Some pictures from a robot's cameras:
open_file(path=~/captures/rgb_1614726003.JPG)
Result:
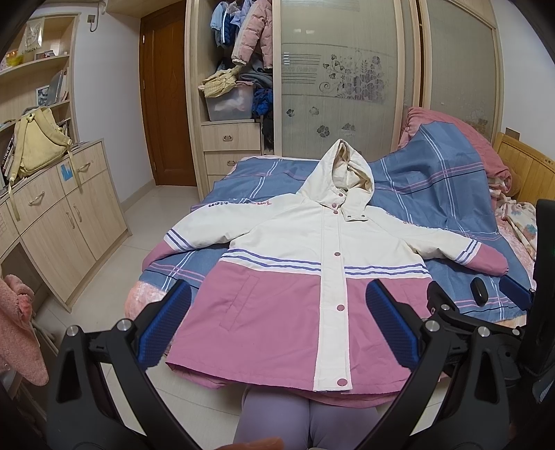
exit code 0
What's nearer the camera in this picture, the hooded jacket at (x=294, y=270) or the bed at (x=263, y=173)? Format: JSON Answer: {"answer": "hooded jacket"}
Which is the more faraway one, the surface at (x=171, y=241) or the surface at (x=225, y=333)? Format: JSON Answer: {"answer": "surface at (x=171, y=241)"}
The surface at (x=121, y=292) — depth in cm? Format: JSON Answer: {"answer_cm": 96.7}
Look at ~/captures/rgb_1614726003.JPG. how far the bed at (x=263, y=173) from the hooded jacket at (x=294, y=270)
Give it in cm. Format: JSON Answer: {"answer_cm": 64.5}
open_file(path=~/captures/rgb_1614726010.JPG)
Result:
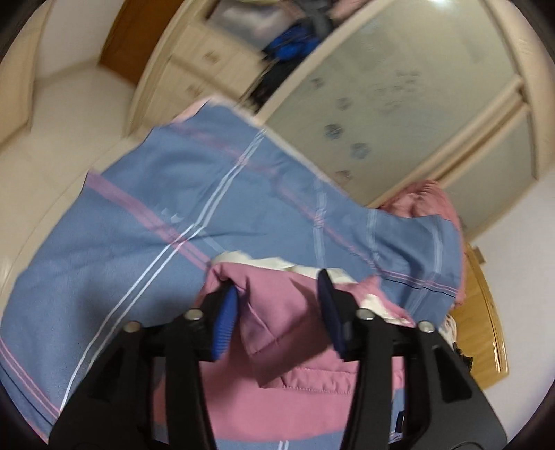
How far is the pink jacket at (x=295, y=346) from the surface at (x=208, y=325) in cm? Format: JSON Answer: {"answer_cm": 5.2}
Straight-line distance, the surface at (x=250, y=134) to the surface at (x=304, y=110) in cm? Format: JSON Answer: {"answer_cm": 31.2}
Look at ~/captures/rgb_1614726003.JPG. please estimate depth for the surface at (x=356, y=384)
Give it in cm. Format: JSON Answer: {"answer_cm": 23.9}
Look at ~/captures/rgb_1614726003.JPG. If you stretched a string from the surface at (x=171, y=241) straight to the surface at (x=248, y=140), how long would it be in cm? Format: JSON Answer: {"answer_cm": 102.5}
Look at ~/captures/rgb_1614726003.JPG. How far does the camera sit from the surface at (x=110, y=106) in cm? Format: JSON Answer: {"answer_cm": 128.3}
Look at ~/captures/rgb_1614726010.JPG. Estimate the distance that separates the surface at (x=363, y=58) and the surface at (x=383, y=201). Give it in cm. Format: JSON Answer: {"answer_cm": 78.1}
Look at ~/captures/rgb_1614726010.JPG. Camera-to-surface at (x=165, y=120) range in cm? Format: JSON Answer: {"answer_cm": 94.9}
